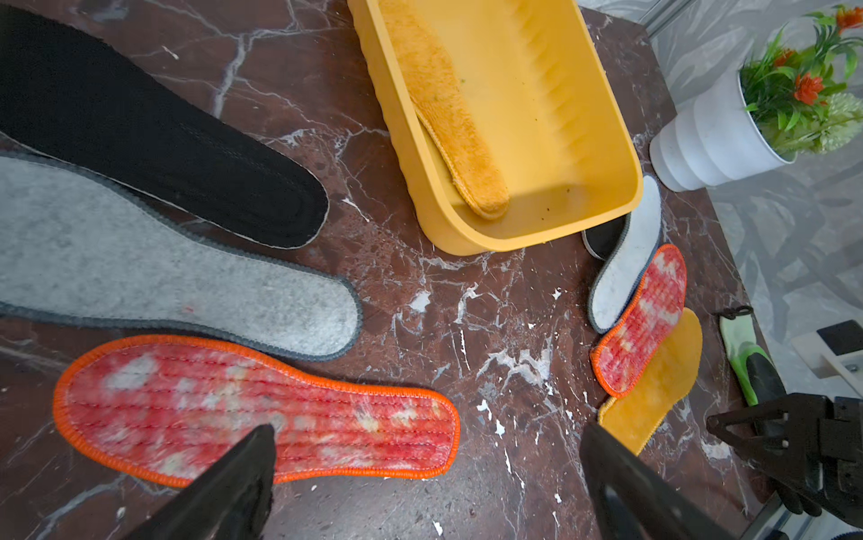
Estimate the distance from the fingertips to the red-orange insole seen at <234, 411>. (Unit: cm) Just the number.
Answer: 15.5
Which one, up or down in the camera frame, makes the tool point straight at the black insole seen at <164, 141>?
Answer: up
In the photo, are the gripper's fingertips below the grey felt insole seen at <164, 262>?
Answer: yes
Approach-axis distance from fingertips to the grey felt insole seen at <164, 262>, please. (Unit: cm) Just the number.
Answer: 10.7
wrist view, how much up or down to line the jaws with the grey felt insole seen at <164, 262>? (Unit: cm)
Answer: up 0.6
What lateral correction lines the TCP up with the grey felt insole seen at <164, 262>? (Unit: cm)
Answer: left 16.5
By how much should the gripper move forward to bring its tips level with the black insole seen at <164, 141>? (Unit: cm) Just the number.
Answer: 15.3
